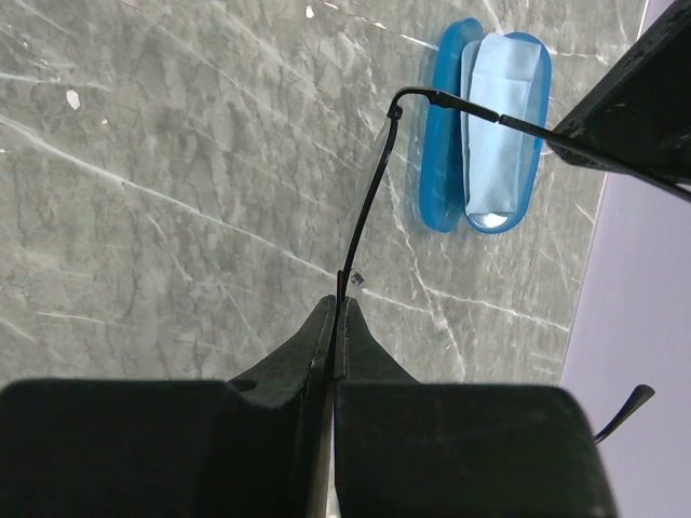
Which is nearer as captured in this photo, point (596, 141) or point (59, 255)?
point (596, 141)

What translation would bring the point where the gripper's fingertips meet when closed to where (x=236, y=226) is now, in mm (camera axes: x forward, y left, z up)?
(113, 67, 37)

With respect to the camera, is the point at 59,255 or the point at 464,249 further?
the point at 464,249

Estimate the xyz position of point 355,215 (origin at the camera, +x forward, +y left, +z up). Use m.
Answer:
(0.314, -0.002, 0.030)

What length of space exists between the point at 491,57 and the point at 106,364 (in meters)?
0.347

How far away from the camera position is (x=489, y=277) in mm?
437

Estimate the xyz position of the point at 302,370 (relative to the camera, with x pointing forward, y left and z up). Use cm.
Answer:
(8.4, 1.0, -2.3)

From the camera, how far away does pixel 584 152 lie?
0.434 feet

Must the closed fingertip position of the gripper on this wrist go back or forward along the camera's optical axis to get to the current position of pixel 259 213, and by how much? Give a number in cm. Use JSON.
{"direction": "forward", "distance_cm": 12.0}

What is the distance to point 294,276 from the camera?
0.968 feet

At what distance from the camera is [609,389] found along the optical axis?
0.572 metres

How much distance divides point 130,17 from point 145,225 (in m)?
0.103

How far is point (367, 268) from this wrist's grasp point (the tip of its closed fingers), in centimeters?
18.6

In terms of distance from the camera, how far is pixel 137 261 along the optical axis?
23.2cm

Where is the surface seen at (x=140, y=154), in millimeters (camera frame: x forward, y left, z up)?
(221, 112, 53)

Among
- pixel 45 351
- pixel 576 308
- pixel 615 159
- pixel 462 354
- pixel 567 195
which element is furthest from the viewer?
pixel 576 308

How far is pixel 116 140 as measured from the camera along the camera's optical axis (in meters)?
0.213

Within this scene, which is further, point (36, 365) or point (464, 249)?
point (464, 249)

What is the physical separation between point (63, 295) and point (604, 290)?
0.612 m

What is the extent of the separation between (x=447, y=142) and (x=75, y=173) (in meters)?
0.261

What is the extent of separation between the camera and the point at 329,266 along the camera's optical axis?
31.2 cm

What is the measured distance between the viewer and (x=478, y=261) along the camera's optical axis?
0.419 metres

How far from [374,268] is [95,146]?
0.670 ft

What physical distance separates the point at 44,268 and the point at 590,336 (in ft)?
2.062

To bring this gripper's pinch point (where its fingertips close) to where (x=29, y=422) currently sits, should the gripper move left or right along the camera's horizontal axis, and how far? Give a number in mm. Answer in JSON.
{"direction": "left", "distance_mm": 19}

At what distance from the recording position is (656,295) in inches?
20.81

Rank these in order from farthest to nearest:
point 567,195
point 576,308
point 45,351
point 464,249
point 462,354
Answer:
point 576,308 > point 567,195 > point 462,354 > point 464,249 > point 45,351
